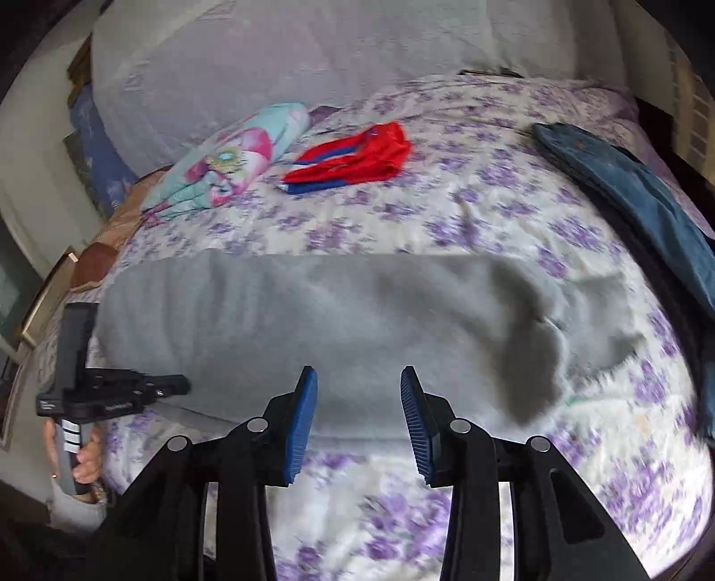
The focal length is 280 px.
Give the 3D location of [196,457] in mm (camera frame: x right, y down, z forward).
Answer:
(-49, 47, 63)

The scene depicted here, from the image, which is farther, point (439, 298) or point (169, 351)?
point (169, 351)

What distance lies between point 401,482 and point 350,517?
4.1 cm

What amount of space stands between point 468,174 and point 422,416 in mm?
394

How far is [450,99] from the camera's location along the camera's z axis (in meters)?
0.481

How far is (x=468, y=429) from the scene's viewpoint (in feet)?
0.235

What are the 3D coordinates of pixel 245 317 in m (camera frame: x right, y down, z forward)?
(-0.112, 0.013, 0.254)

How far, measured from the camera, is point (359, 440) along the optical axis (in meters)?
0.170

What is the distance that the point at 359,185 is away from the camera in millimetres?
411

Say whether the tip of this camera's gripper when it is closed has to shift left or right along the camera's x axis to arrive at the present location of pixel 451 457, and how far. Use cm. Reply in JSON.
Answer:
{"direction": "right", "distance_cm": 2.5}

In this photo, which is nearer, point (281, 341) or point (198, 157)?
point (281, 341)

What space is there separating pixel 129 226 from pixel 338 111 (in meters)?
0.733

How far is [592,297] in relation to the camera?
0.186 meters

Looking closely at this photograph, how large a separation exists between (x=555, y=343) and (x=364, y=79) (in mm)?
789

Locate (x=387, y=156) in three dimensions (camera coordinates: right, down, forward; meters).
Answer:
(0.046, -0.243, 0.404)

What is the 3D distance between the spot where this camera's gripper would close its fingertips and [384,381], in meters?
0.069

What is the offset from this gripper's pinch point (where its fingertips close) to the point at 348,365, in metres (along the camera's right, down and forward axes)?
(-0.009, 0.011, 0.078)

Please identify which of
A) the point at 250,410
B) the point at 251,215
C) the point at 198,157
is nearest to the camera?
the point at 250,410

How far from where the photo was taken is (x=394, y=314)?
216mm

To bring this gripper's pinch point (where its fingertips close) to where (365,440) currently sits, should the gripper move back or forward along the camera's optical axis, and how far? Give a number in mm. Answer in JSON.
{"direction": "forward", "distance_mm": 40}

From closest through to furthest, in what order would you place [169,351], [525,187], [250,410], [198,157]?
[250,410]
[169,351]
[525,187]
[198,157]

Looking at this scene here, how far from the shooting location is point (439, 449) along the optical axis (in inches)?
2.73

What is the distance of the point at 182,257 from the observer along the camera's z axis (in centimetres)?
35.0

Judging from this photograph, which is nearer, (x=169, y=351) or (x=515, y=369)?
(x=515, y=369)

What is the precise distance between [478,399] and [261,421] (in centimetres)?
14.4

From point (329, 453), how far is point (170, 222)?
68.6cm

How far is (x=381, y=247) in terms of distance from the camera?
29.5cm
